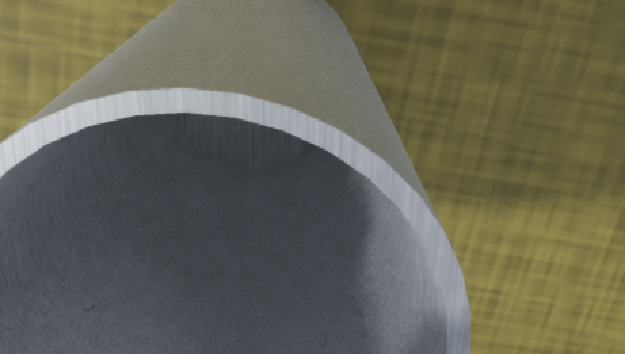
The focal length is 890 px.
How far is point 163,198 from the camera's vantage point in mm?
196

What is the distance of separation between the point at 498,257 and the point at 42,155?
0.453ft

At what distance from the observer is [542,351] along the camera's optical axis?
0.25 metres

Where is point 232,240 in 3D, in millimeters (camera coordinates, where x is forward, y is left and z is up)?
(196, 18, -14)

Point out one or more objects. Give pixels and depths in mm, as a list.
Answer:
- cup (202, 280): 182 mm

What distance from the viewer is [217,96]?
0.337 feet

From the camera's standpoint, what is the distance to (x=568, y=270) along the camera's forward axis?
0.785 ft

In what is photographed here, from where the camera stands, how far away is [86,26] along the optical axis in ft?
0.70

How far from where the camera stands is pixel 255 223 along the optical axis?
20.2cm

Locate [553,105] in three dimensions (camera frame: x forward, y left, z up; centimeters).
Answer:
(21.9, -5.9, 1.8)

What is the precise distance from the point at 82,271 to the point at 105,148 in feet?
0.10

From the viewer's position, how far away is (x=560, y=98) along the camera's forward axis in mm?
218

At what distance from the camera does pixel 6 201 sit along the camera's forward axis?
0.13 m
